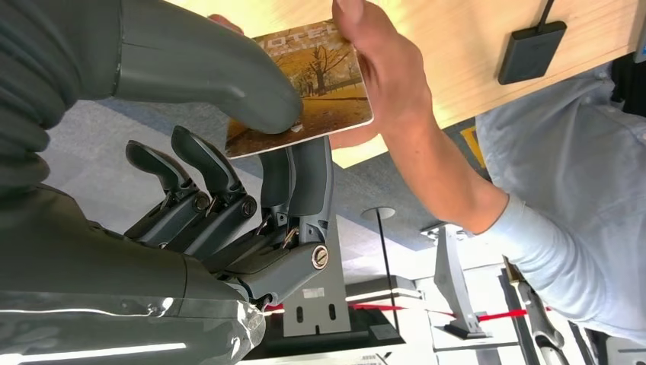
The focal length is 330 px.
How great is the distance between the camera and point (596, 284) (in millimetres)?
362

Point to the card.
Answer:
(305, 91)

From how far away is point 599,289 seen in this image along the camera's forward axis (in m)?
0.362
